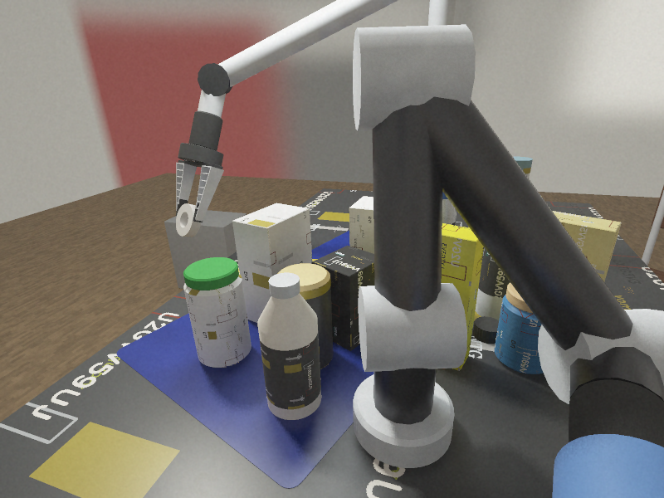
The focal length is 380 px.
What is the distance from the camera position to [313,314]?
0.388m

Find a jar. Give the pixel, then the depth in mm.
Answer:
[217, 311], 448 mm

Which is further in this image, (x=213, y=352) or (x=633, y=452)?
(x=213, y=352)

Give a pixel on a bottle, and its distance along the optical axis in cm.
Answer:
(290, 350), 37.1 cm

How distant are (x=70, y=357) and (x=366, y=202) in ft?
6.894

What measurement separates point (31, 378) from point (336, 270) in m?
2.085

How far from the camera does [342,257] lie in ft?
1.680

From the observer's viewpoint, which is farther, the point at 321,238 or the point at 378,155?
the point at 321,238

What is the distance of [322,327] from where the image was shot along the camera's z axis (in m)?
0.451

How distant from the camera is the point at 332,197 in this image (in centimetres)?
120.4

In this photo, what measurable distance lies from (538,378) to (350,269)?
0.842 feet

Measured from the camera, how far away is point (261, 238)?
504 millimetres

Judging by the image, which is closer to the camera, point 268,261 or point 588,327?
point 588,327

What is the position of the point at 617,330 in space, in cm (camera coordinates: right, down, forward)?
(21.9, 6.3, 29.3)

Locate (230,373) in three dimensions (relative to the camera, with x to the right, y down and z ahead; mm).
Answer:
(-127, 154, 476)

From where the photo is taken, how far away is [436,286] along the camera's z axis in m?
0.317

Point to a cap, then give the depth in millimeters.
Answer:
[485,329], 511 millimeters

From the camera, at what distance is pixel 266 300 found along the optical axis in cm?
54.4

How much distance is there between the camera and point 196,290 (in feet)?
1.449

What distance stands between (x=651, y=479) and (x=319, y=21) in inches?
29.16
